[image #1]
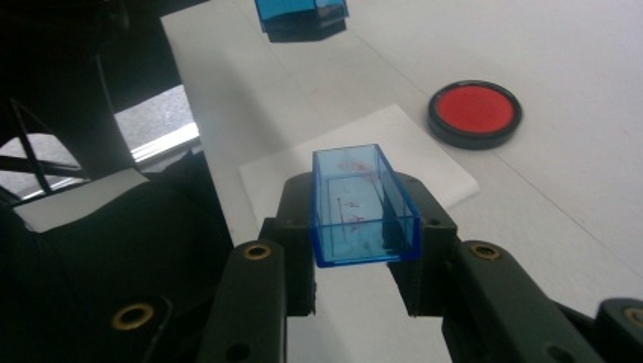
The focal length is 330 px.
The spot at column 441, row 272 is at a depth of 77 mm.
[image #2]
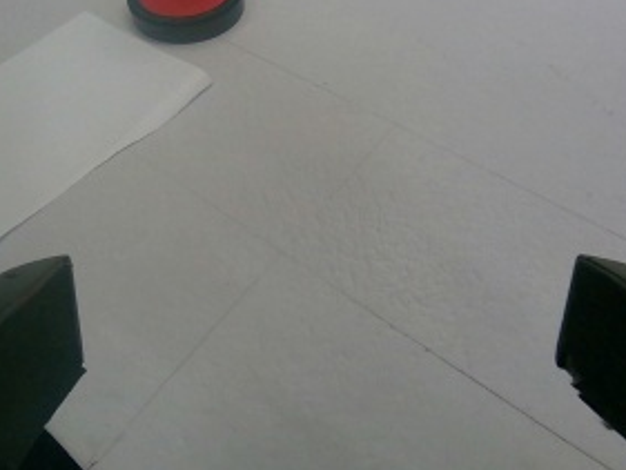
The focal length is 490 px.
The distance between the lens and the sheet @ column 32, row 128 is 238 mm.
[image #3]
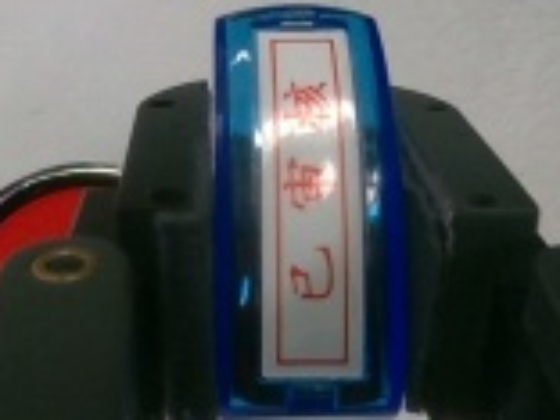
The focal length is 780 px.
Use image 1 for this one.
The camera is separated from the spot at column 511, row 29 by 332 mm.
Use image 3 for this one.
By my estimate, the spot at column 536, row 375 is 81 mm from the camera.
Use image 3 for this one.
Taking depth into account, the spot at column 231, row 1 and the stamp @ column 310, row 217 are 153 mm apart.
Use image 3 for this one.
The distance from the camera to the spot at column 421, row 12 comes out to 242 mm.
